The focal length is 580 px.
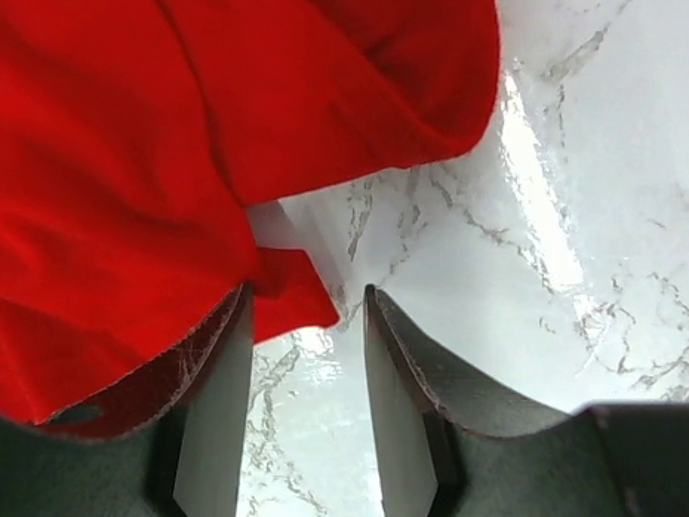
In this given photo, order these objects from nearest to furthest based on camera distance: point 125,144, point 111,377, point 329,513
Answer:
point 125,144, point 111,377, point 329,513

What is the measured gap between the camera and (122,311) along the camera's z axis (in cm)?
16.5

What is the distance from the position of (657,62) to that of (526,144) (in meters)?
0.033

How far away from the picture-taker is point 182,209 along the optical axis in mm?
145

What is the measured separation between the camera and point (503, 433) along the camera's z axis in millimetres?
63

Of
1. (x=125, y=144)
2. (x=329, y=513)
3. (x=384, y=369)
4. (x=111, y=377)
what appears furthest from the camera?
(x=329, y=513)

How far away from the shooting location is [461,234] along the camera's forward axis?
15.3 cm

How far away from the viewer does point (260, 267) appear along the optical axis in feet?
0.503

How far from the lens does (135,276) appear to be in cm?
15.6

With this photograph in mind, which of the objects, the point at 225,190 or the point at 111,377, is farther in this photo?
the point at 111,377

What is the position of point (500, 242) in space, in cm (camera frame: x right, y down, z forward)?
(4.0, -0.4, 15.2)

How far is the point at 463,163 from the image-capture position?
0.146m

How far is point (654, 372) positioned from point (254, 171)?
11.8cm

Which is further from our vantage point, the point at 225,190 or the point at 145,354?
the point at 145,354

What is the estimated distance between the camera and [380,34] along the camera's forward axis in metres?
0.126

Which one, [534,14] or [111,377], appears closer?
[534,14]

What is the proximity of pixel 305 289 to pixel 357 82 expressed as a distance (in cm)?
5.9

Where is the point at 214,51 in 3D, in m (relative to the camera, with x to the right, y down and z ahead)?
(-0.031, -0.049, 0.132)

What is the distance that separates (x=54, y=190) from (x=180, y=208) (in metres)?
0.033

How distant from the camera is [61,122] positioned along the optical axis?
0.459 ft

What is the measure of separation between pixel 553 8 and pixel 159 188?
4.05 inches

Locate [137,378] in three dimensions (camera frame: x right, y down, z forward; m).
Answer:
(-0.032, 0.019, 0.089)

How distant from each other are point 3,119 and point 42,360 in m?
0.071
